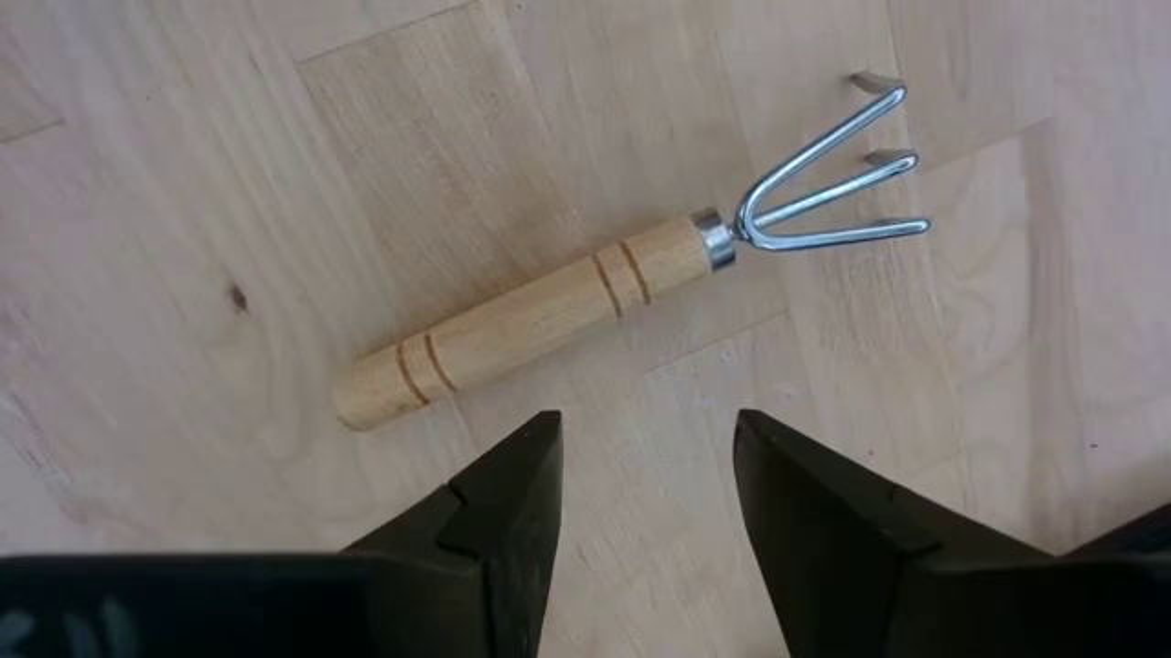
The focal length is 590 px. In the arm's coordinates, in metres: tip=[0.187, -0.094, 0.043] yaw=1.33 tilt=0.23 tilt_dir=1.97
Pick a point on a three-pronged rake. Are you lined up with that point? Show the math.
Three-pronged rake: pixel (604, 302)
Spot straight below the gripper: (592, 361)
Offset right in the picture ≈ -0.002 m
Offset up in the picture ≈ 0.019 m
Picture right, in the arm's axes = (cos(yaw), sin(yaw)) = (cos(1.33), sin(1.33)) = (0.238, 0.971)
Picture up, in the arm's axes = (-sin(yaw), cos(yaw)) = (-0.971, 0.238)
Move = offset right · picture right + offset up · picture up = -0.002 · (0.238, 0.971) + 0.019 · (-0.971, 0.238) = (-0.019, 0.003) m
New position = tip + move = (0.187, -0.094) + (-0.019, 0.003) = (0.168, -0.091) m
Length of the move = √((-0.019)² + 0.003²) = 0.019 m
Lined up (within 0.02 m)? 0.019 < 0.02, so yes
